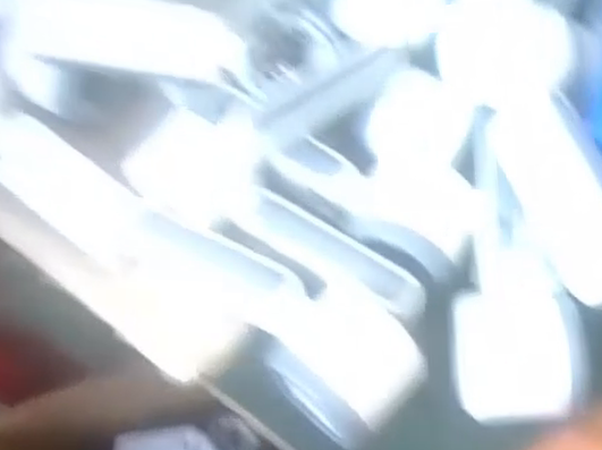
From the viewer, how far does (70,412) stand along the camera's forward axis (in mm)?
894

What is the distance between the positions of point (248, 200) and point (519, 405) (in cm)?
16.8

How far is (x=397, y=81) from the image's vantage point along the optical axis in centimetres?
41.1

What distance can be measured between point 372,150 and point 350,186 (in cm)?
2.3

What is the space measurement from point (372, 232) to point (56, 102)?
0.658 feet

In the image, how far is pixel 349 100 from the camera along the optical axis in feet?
1.342

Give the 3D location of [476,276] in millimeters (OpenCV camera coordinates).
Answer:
(88, 25, 380)

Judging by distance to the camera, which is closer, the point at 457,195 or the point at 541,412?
the point at 541,412

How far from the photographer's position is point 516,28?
15.73 inches

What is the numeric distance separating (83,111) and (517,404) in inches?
11.40

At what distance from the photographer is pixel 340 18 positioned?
432mm

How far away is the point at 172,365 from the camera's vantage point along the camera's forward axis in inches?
16.35

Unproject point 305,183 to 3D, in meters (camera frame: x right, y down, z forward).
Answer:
(0.003, -0.022, 0.403)

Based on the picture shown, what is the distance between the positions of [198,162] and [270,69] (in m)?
0.065

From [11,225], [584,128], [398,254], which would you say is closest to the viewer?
[584,128]

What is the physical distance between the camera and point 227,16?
1.474 ft

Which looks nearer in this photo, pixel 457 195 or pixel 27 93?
pixel 457 195

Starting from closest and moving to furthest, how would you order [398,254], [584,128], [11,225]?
[584,128]
[398,254]
[11,225]

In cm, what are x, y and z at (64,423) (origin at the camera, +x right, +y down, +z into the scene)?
(-25.6, 21.5, 89.0)

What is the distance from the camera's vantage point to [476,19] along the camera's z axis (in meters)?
0.409

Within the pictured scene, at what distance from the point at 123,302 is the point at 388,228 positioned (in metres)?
0.147

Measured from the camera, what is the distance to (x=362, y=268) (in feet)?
1.269

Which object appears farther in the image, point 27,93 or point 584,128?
point 27,93
